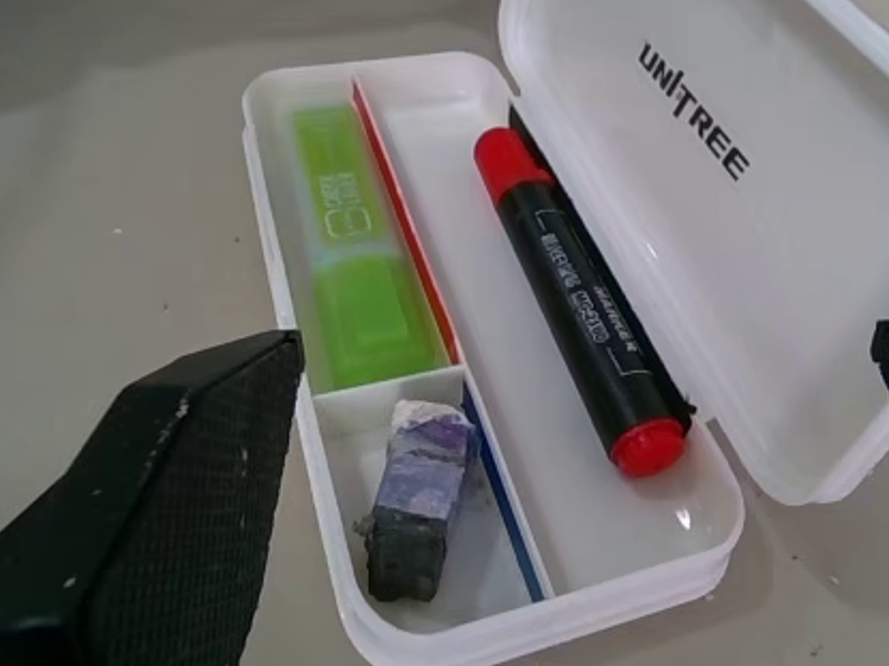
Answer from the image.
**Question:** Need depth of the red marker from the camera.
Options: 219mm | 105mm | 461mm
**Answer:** 219mm

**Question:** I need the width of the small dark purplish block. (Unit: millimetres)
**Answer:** 17mm

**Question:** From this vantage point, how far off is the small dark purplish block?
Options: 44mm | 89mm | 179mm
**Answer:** 179mm

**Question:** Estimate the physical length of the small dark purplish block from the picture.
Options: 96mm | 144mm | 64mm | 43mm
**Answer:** 43mm

